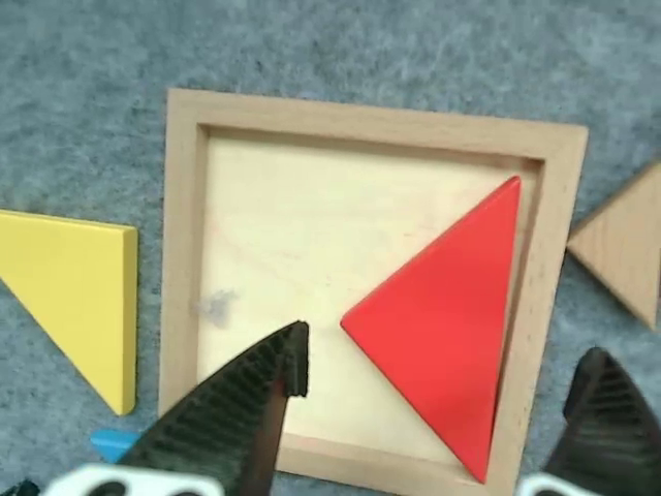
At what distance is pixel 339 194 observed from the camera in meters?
0.146

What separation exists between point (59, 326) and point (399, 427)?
0.121 metres

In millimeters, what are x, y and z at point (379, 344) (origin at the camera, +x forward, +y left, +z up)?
(143, -11, -29)

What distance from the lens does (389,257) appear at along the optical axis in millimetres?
147

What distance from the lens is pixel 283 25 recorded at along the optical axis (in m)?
0.143

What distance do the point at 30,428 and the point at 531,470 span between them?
0.187m

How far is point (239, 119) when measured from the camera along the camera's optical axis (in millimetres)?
140

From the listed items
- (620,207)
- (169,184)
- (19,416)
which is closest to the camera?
(620,207)

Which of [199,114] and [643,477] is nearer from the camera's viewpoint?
[643,477]

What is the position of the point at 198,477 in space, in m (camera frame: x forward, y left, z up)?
(0.074, 0.023, -0.036)

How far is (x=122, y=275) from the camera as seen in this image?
15.5cm

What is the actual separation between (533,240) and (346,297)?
0.059 metres

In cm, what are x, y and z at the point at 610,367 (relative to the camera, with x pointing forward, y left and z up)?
(10.1, -5.8, -2.6)

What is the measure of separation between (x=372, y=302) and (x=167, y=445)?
0.074m

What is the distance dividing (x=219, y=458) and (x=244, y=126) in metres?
0.095

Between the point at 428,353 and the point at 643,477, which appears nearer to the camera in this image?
the point at 643,477

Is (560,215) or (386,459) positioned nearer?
(560,215)

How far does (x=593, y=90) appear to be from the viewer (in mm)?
131

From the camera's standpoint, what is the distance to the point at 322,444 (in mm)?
159

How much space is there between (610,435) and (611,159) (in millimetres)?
82

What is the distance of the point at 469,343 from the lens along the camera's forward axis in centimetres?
13.8

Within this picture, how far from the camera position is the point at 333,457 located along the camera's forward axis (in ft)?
0.508

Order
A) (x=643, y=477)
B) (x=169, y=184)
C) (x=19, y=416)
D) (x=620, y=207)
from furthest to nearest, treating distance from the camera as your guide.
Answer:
(x=19, y=416), (x=169, y=184), (x=620, y=207), (x=643, y=477)
